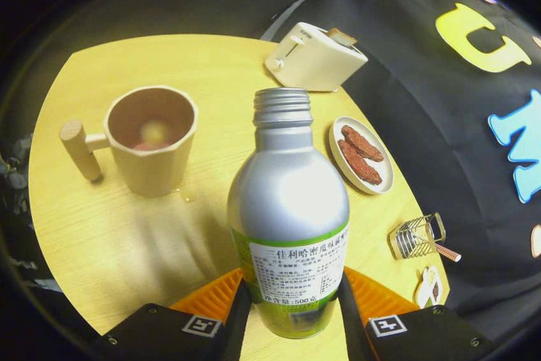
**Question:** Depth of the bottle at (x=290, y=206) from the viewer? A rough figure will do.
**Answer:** 8 cm

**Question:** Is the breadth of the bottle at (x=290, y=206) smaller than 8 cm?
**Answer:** Yes

